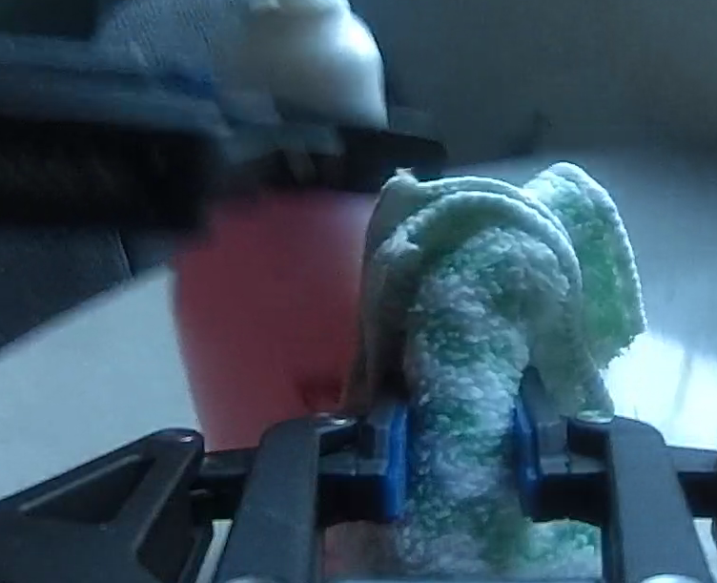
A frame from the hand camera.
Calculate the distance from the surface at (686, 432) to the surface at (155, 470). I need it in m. The straight-line distance between the surface at (686, 432) and the surface at (155, 470) is 0.334 m.
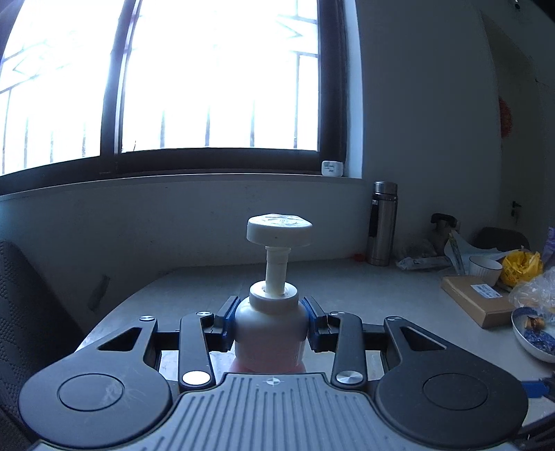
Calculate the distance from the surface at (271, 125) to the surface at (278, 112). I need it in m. The straight-line distance between the surface at (271, 125) and the surface at (278, 112) is 0.062 m.
